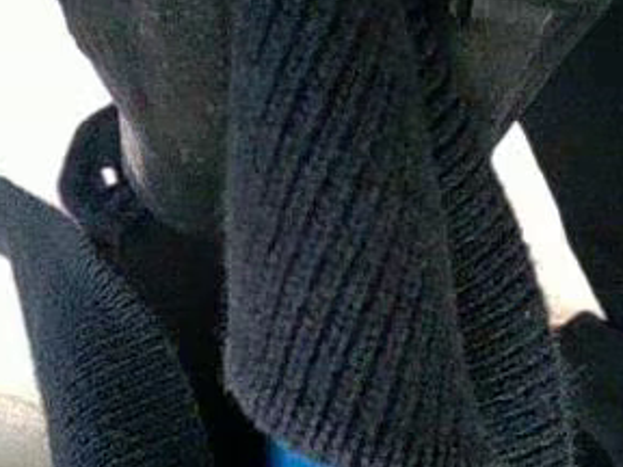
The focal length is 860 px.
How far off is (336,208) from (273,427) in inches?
0.58

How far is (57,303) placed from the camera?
0.094m

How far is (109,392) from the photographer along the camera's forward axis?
3.45 inches

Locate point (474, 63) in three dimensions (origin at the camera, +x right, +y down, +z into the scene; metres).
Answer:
(0.012, -0.012, 0.064)

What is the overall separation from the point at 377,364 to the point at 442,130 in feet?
0.057

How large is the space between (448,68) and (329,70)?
0.011m

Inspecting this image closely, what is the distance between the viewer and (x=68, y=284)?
94 mm

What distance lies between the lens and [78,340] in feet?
0.296

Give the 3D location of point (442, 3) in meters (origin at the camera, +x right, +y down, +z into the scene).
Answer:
(0.009, -0.016, 0.061)

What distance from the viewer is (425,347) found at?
0.183 feet

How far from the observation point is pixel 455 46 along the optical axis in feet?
0.206

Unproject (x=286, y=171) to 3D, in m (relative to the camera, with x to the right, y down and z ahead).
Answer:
(-0.002, -0.004, 0.054)

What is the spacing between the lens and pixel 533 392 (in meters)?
0.069

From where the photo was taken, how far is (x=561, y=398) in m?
0.071

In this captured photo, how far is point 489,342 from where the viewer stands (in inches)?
2.66
